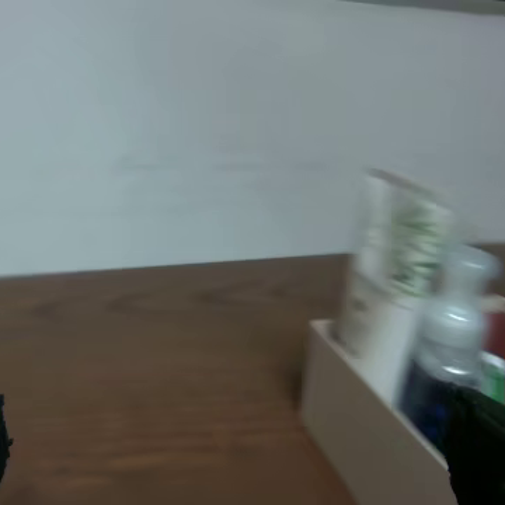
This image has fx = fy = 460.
What forward advance puts the fingertips level with the bottle near (453,327)?
The forward offset of the bottle near (453,327) from the gripper's fingertips along the gripper's axis is 17.6 cm.
Is the bottle near (453,327) on the gripper's right or left side?
Aligning the TCP with the bottle near (453,327) requires a shift to the right.
